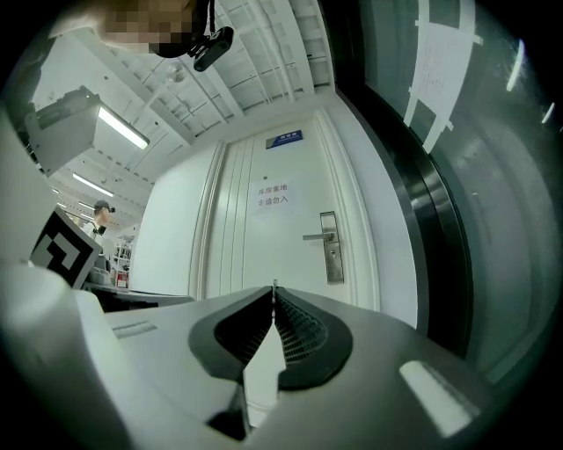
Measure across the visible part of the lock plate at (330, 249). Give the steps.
True size: about 33.0 cm
Edges: (327, 212), (336, 284)
Size in pixels = sqrt((336 - 327)^2 + (284 - 212)^2) = 73 px
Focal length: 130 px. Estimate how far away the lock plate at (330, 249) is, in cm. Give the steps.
Depth = focal length * true size / size in pixels = 130 * 33.0 / 73 = 58.8 cm
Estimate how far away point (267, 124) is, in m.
1.001
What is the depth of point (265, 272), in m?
0.639
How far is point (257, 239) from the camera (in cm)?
71.2
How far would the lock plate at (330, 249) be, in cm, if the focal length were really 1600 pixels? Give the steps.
Depth = focal length * true size / size in pixels = 1600 * 33.0 / 73 = 723.3 cm
